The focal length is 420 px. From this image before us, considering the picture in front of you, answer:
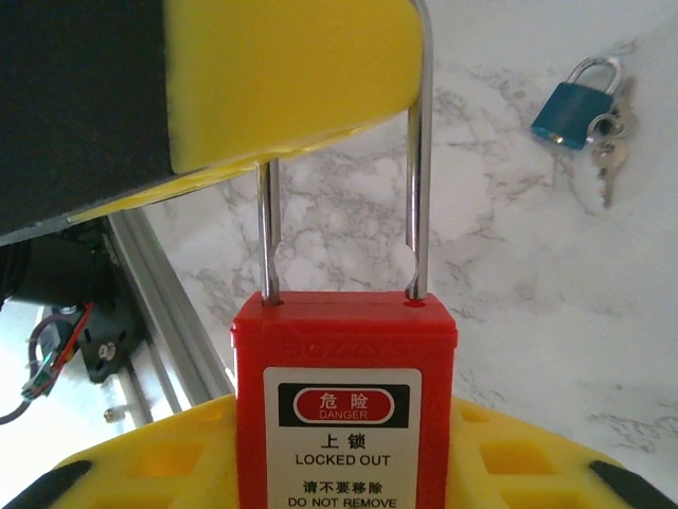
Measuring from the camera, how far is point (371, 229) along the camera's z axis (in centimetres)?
23.9

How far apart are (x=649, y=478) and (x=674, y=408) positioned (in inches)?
1.08

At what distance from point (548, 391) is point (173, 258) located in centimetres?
27.5

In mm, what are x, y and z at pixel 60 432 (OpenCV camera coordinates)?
(-248, 155, 368)

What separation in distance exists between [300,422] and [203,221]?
0.273 m

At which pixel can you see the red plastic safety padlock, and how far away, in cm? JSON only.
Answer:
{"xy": [344, 425], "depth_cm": 7.1}

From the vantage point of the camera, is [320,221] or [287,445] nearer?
[287,445]

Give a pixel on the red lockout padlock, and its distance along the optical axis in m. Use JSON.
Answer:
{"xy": [344, 362], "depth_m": 0.069}

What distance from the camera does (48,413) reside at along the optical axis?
386 mm

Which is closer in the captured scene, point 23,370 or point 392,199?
point 392,199

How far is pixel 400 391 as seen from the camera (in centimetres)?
7.0

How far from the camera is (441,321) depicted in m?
0.070

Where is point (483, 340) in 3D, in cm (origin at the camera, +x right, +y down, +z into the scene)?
(6.8, 3.9, 19.4)

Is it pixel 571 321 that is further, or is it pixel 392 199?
pixel 392 199

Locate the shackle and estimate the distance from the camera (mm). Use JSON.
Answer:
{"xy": [421, 159], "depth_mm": 69}

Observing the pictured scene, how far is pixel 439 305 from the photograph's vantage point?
3.02 inches

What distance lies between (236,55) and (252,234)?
0.247 m

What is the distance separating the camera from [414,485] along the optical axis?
0.241ft

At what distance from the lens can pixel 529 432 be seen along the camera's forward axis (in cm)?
7.3

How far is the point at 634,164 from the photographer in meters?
0.177
